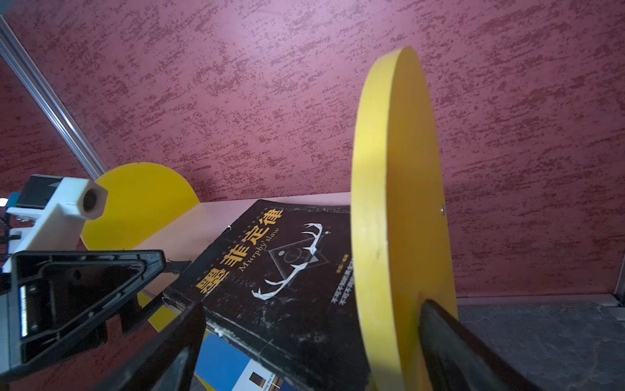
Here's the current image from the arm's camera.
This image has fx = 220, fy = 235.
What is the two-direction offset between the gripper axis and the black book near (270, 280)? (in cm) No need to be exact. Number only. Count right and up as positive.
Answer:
(-3, -6)
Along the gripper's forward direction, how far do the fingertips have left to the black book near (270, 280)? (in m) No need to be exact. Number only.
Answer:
0.07
